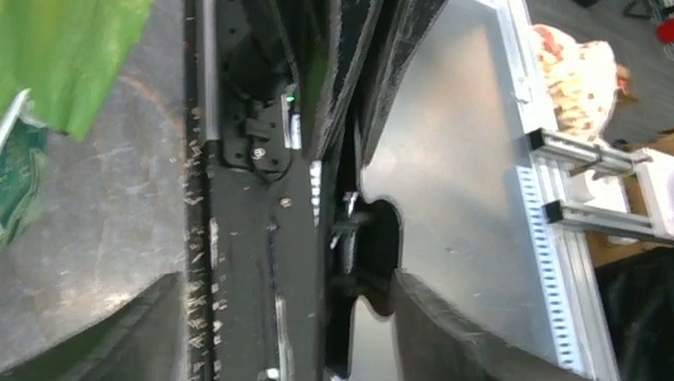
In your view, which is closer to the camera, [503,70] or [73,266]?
[73,266]

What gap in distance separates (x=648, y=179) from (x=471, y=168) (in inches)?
15.57

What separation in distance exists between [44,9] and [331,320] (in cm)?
23.2

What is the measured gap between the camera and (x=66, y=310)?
0.386m

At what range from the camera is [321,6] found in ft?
0.509

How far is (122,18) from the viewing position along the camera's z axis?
0.328m

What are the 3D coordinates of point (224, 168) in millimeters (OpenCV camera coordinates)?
(-107, -20, 509)

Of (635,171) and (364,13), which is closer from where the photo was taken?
(364,13)

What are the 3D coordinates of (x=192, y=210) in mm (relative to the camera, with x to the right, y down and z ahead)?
(-131, 18, 485)

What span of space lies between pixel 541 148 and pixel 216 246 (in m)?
0.544

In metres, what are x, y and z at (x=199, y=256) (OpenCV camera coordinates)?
(-0.122, 0.058, 0.470)

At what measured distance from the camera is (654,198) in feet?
3.047

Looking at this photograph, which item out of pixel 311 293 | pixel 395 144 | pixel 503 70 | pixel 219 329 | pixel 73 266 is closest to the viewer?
pixel 73 266

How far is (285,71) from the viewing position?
0.491 metres

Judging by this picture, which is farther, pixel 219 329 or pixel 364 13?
pixel 219 329

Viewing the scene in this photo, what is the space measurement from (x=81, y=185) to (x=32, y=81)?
18.3 centimetres

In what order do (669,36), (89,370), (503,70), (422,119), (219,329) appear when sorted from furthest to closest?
(669,36) → (503,70) → (422,119) → (219,329) → (89,370)

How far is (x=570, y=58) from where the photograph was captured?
94.63 inches

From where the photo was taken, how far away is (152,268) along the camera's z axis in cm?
43.7

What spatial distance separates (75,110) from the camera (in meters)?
0.292

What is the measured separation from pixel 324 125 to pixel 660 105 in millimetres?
3784

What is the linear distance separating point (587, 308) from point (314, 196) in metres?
0.462

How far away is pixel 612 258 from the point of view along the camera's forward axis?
113.8cm
